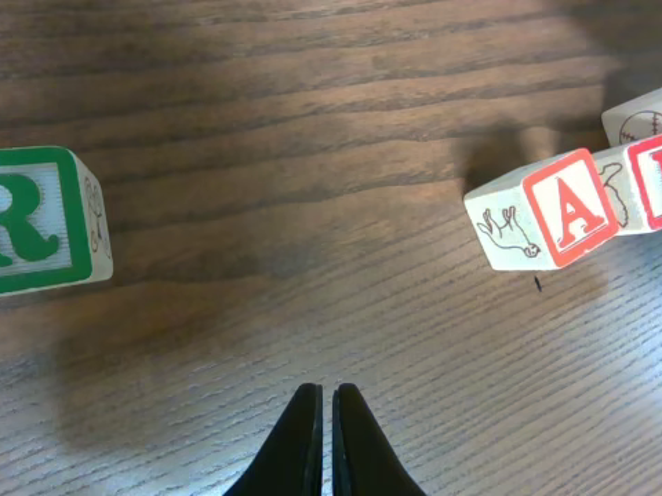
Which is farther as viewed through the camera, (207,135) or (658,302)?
(658,302)

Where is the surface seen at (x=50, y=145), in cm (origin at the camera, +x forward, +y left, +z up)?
(12.1, 7.7, 2.8)

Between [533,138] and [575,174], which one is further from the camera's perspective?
[533,138]

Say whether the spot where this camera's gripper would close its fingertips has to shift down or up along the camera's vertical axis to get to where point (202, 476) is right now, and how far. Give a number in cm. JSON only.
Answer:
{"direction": "down", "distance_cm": 3.2}

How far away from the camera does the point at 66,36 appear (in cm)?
12.4

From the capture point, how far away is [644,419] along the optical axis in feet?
0.60

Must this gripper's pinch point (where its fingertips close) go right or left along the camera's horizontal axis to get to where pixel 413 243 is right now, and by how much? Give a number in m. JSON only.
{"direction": "right", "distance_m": 0.030}

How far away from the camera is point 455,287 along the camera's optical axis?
0.520 feet

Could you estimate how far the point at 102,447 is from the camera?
0.12m

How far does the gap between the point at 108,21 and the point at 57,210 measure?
2.64 inches

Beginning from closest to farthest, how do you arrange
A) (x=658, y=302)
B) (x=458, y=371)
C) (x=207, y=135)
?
1. (x=207, y=135)
2. (x=458, y=371)
3. (x=658, y=302)

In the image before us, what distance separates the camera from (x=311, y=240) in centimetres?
14.3

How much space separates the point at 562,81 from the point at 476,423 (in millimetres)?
136

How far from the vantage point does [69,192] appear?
0.312 feet

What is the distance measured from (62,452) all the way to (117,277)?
0.159 ft

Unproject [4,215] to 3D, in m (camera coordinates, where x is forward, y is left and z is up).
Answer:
(0.091, 0.067, 0.007)

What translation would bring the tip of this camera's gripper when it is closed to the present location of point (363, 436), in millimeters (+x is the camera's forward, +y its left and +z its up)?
(-26, -7, 5)

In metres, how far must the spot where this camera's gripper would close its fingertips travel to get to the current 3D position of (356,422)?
0.02

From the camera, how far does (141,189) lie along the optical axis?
0.13 metres

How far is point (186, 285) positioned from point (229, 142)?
0.04m

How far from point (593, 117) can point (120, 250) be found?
18.4 centimetres

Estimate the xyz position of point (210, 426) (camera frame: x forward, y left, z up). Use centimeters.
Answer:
(13.0, 3.5, -5.2)

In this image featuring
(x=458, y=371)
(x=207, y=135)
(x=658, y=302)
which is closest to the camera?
(x=207, y=135)

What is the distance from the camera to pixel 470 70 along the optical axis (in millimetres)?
165

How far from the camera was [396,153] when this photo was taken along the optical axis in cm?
15.4

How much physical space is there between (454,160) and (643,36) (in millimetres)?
114

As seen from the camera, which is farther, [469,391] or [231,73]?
[469,391]
